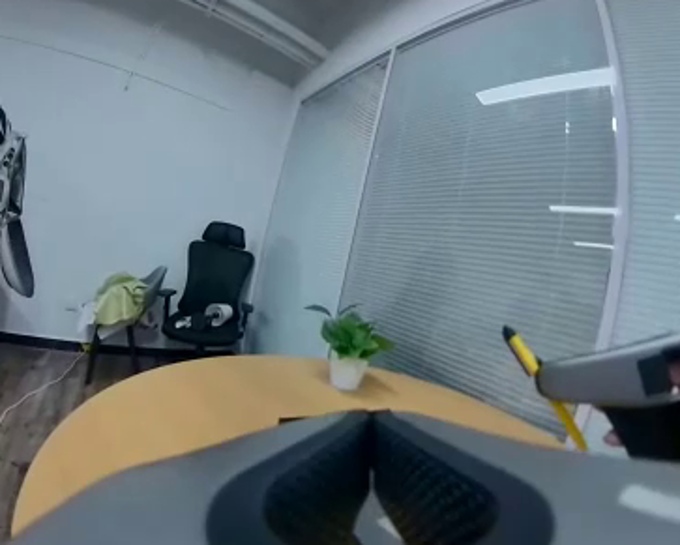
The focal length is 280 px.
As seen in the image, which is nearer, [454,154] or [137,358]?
[454,154]

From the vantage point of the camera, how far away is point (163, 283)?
2032mm

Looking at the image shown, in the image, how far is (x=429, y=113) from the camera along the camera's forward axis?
112.8 cm

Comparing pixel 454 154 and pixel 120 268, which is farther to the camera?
pixel 120 268

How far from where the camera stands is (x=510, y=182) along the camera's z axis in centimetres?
81.7

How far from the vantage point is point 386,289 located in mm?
1174

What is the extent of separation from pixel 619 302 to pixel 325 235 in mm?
1361

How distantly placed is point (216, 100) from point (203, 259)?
1324 millimetres

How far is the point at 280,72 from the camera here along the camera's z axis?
7.566 feet

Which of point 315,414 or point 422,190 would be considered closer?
point 315,414

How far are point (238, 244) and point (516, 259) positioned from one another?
1.988 m

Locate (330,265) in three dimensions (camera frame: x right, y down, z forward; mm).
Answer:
(-50, -40, 1504)

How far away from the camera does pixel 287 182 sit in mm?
2134

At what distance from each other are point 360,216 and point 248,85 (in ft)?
5.984

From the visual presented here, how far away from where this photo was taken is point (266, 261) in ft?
7.082

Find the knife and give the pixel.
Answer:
(525, 354)

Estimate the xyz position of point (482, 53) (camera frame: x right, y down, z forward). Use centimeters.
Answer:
(59.4, -94.4, 93.7)

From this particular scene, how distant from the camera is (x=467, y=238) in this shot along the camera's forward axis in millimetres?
921
